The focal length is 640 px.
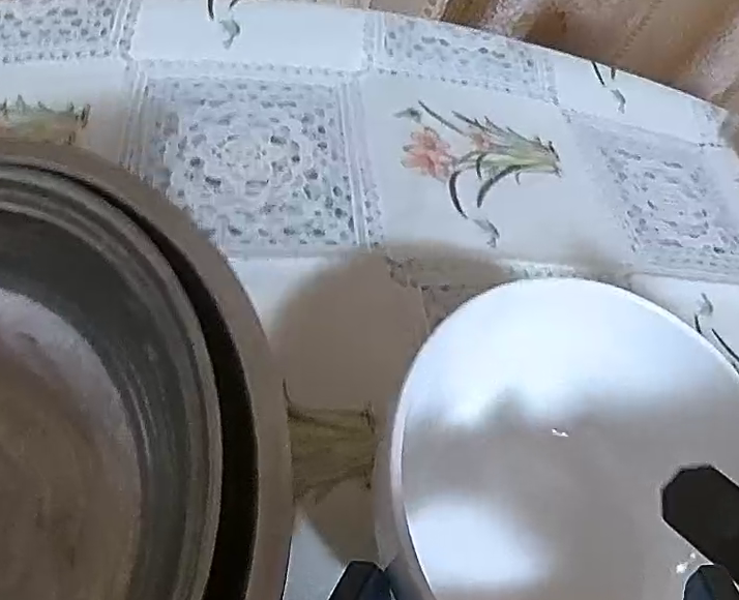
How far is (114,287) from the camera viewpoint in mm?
136

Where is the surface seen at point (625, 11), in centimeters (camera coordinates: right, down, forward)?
(25.7, -33.0, 61.3)

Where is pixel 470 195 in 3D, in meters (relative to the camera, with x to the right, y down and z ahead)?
(0.038, -0.041, 0.245)

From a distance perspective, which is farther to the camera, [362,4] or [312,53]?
[362,4]

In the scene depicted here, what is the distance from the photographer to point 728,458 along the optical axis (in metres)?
0.149

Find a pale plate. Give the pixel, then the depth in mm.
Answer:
[264,537], 113 mm

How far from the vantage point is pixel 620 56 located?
64.5 centimetres

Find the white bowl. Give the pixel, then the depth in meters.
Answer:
(564, 496), 0.166 meters

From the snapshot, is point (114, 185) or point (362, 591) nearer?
point (362, 591)

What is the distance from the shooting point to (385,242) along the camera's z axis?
0.222 m

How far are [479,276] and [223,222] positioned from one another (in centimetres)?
9.1

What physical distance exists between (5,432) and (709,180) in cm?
33.5

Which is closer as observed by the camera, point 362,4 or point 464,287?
point 464,287

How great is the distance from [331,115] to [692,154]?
0.202 meters

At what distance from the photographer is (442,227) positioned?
0.232 meters

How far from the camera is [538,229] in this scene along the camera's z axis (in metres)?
0.245

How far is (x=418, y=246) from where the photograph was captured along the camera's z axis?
0.737ft

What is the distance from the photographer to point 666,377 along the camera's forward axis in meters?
0.158

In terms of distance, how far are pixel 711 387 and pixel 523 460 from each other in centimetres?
5.6
